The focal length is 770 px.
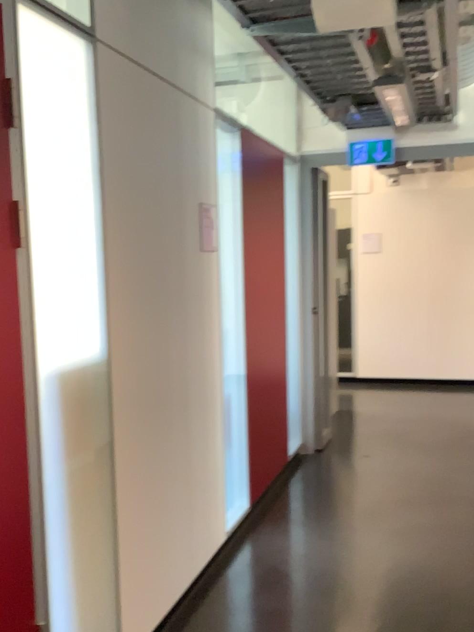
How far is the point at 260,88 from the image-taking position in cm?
471

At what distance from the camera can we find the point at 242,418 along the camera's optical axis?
163 inches

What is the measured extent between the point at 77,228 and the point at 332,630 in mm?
1812

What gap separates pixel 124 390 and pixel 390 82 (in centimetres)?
218

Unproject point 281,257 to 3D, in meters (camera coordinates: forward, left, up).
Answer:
(5.00, -0.29, 0.37)

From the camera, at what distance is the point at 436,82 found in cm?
399

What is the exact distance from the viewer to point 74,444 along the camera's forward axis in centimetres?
230

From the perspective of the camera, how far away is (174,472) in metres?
3.12

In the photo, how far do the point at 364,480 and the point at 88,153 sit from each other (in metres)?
3.26

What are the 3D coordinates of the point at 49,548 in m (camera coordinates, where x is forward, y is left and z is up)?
(2.13, 0.53, -0.65)

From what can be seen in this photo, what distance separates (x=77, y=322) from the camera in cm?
233

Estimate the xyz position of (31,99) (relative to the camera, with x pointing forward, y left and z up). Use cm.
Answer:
(207, 55, 58)

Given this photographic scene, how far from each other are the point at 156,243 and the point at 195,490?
1.15 m

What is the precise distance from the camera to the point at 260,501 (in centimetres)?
455

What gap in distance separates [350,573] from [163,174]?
195 centimetres

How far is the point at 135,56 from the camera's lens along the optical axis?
2.75 metres

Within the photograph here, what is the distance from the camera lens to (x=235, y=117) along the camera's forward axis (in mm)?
4360
